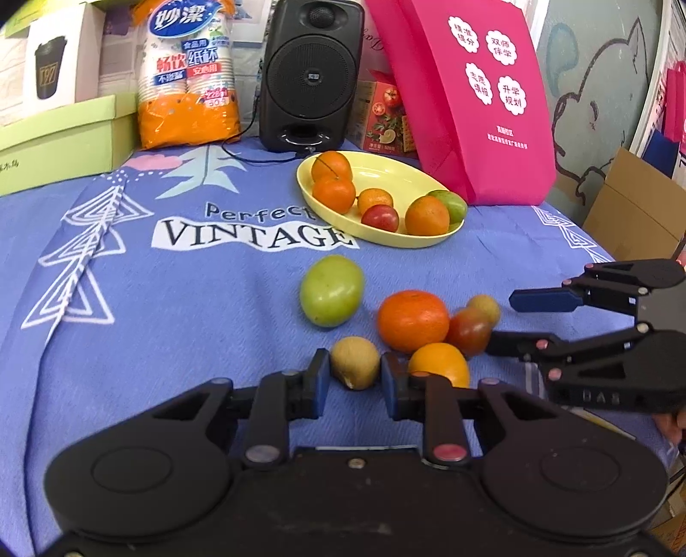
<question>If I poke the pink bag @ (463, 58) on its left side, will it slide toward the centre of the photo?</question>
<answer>No.</answer>
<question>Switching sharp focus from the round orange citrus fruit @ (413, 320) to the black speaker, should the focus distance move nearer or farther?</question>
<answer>Farther.</answer>
